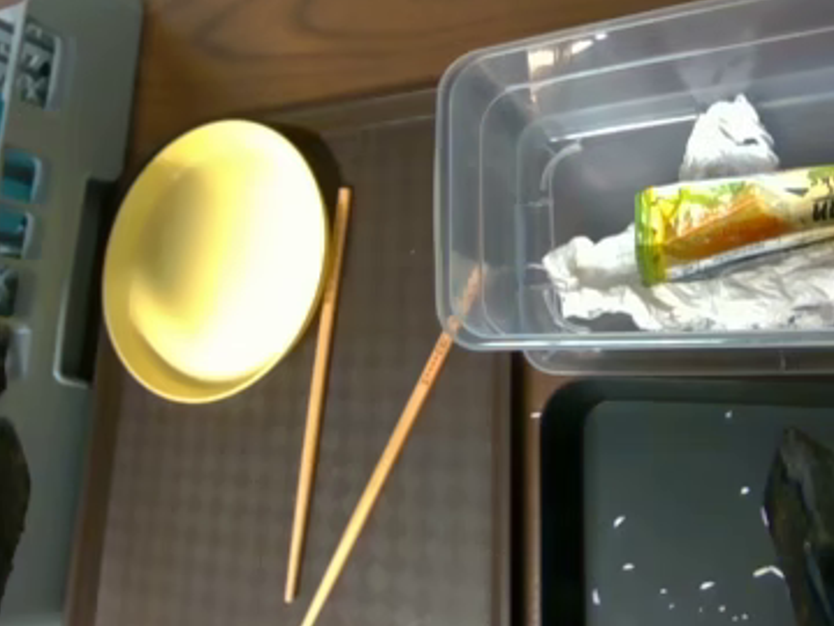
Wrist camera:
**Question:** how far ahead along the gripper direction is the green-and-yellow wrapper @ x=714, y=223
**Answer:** 0.23 m

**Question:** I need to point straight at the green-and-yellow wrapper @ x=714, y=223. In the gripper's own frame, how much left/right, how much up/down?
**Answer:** right by 0.14 m / down by 0.07 m

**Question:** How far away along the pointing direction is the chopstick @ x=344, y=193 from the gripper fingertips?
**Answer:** 0.36 m

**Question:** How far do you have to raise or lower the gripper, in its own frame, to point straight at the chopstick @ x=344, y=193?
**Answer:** down by 0.11 m

